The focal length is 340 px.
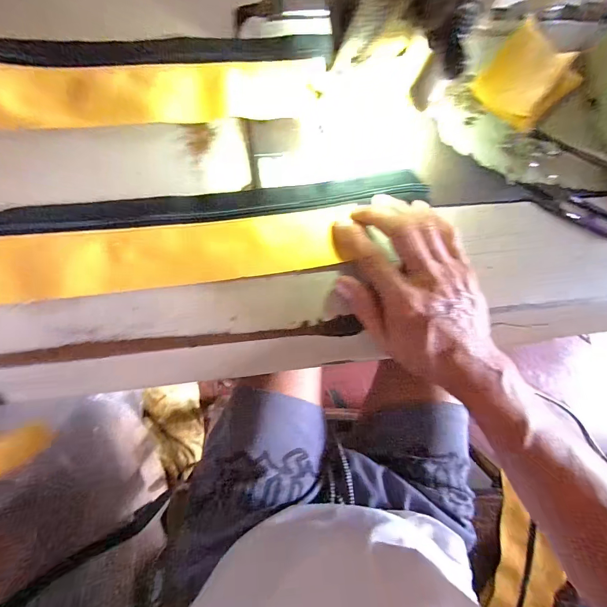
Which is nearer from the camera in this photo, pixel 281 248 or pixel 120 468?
pixel 281 248

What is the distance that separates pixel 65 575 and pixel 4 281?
56.4 cm

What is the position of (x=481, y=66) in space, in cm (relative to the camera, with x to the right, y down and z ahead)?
(15.9, -21.2, 30.2)

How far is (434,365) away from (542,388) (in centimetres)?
115.3

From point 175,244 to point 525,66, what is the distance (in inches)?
13.61

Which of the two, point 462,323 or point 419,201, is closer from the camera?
point 462,323

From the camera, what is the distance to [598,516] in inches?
9.71

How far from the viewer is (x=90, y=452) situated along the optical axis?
565 millimetres

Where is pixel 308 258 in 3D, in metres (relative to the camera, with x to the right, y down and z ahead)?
(0.004, -0.036, 0.268)

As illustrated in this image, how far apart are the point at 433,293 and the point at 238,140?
0.194 meters

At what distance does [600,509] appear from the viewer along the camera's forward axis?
24.4 centimetres

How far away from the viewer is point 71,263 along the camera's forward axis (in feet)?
0.789

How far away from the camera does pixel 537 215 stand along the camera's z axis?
0.303 metres

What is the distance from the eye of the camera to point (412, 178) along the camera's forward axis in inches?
11.14

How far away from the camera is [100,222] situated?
0.826ft

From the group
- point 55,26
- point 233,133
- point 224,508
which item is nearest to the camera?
point 233,133

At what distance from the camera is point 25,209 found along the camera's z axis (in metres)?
0.243

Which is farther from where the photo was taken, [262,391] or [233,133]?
[262,391]

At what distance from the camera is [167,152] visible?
26.2cm

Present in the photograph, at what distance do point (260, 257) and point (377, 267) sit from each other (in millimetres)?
90

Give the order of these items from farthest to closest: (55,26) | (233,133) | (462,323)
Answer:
(55,26) > (233,133) > (462,323)

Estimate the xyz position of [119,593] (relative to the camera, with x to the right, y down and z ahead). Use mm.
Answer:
(-305, 480, 560)

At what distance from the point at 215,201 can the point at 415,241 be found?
0.513 ft
